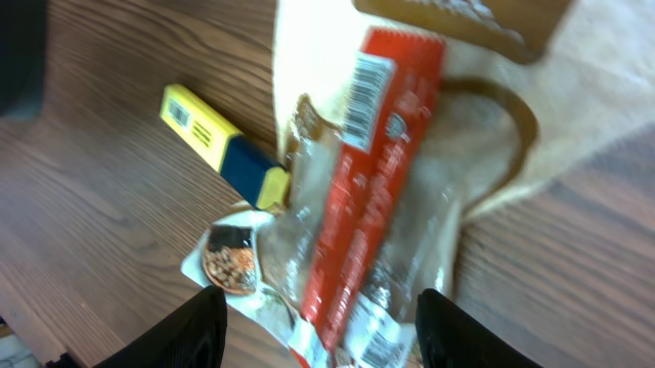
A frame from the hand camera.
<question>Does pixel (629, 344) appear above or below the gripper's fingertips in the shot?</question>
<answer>below</answer>
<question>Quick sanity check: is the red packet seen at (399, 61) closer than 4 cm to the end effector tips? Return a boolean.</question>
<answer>false</answer>
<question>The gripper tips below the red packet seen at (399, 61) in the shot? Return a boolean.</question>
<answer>true</answer>
